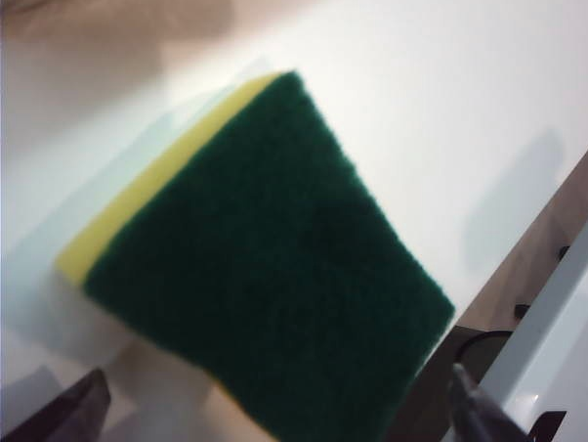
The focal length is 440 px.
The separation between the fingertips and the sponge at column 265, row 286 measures 1 inch.
